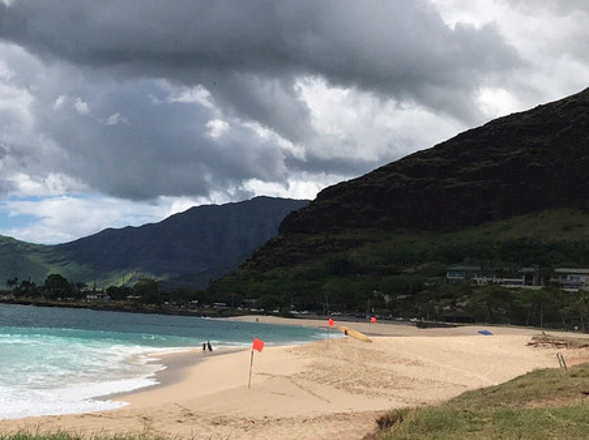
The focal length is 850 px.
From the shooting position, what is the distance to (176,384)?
2955 cm

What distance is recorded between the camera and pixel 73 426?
55.5 feet

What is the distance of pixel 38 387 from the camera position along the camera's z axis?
2719 cm

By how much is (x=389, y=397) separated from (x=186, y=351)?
28698 mm

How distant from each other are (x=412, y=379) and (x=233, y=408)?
405 inches

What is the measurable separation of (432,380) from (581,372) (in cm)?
1056

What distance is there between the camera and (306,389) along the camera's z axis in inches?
1010

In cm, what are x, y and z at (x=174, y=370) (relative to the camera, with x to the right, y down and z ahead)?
(-520, 634, 3650)

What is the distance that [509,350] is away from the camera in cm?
4653

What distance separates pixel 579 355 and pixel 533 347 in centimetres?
809

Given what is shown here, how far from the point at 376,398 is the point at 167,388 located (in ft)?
24.0

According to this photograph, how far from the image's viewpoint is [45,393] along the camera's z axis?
2520cm

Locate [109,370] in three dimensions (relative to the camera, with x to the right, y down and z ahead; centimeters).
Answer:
(-786, 631, 3573)

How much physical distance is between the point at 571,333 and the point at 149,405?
6123 cm

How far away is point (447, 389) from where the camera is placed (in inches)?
1081

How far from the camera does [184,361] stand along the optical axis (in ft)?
140

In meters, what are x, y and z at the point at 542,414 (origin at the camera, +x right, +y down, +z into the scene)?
(3.30, 2.64, 12.86)

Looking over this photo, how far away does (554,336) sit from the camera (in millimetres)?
64877
